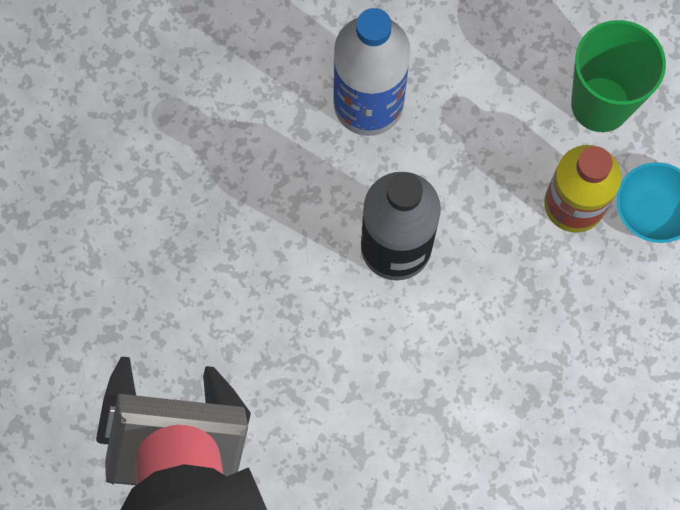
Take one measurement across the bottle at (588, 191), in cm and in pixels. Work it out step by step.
Physical span ≈ 5.7 cm
Opposite edges: (554, 174), (611, 203)
Span in pixels = √((611 − 554)² + (203 − 174)²) = 64 px
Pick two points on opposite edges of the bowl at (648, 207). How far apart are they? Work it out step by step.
Physical span ≈ 7.3 cm
Opposite edges: (648, 163), (648, 240)
Span in pixels = 240 − 163 = 77 px
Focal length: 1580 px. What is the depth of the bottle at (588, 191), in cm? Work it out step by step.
Distance = focal length × physical span / span in pixels = 1580 × 5.7 / 64 = 140.7 cm
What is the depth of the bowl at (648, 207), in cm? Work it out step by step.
Distance = focal length × physical span / span in pixels = 1580 × 7.3 / 77 = 149.8 cm
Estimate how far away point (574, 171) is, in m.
1.405
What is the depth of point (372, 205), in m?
1.364
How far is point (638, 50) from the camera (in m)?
1.466
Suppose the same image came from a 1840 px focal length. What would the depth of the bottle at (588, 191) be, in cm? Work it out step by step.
Distance = focal length × physical span / span in pixels = 1840 × 5.7 / 64 = 163.9 cm
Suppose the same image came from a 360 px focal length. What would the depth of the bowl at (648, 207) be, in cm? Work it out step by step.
Distance = focal length × physical span / span in pixels = 360 × 7.3 / 77 = 34.1 cm
